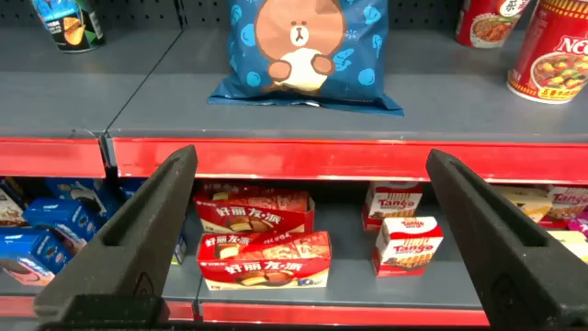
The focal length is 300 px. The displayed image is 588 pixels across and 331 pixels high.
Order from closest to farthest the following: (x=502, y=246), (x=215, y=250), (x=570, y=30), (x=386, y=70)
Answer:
(x=502, y=246) < (x=570, y=30) < (x=386, y=70) < (x=215, y=250)

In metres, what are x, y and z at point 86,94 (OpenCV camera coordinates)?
(-0.241, -0.081, 0.358)

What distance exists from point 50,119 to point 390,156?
356mm

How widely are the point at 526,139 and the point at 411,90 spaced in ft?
0.42

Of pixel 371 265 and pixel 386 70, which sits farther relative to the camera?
pixel 371 265

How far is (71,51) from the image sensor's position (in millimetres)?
437

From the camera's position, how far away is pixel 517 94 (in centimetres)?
35.1

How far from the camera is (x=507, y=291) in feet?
0.26

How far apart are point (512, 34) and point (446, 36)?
0.345 ft

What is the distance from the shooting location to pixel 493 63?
0.41m

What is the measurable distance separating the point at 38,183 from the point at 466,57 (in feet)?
2.75

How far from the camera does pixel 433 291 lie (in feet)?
1.96

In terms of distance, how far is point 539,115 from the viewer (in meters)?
0.32

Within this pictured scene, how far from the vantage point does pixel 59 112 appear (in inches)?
12.96

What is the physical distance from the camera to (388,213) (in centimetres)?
65.6

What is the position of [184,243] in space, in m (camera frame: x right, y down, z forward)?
(-0.237, 0.176, 0.671)

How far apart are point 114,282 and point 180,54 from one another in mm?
433

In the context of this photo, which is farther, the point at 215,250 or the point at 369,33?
the point at 215,250

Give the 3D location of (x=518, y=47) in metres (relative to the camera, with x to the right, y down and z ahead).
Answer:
(0.336, -0.172, 0.448)

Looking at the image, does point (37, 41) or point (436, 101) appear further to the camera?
point (37, 41)

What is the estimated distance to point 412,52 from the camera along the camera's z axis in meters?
0.44

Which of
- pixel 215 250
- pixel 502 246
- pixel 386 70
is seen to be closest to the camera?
pixel 502 246

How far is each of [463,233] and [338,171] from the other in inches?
8.57
